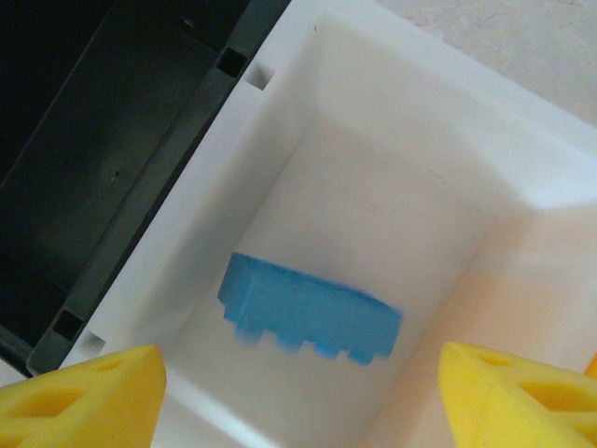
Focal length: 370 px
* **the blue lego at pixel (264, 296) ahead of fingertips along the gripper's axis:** 4 centimetres.
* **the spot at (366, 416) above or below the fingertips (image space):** Below.
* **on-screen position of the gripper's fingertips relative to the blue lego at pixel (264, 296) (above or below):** Below.
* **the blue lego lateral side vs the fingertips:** Left.
